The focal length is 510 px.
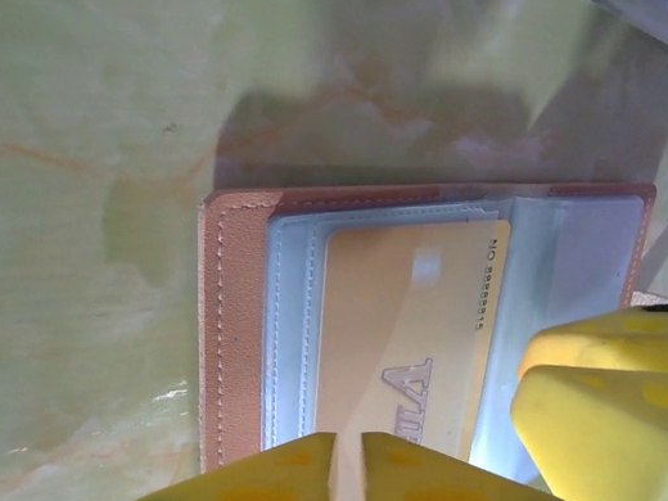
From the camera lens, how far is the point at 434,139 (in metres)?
0.124

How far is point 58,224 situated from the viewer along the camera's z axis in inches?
3.35

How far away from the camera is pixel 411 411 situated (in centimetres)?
13.0

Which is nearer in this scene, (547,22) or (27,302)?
(27,302)

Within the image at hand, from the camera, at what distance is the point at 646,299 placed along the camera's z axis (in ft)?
0.672

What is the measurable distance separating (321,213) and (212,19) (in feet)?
0.131

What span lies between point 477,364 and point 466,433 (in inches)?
0.89

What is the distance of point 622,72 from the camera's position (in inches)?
6.14

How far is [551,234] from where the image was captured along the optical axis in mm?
144

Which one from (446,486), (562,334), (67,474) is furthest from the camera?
(562,334)

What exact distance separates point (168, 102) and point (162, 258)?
2.8cm

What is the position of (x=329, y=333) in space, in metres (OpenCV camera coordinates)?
(-0.001, 0.018, 0.110)

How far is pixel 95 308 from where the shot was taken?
0.092 m

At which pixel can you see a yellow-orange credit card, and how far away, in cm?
[407,333], 12.1 cm

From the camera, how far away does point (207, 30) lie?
9.0cm

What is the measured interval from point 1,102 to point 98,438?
63 mm

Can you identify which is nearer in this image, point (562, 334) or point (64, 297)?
point (64, 297)

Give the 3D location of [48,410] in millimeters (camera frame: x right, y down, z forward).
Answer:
(-52, 29, 92)
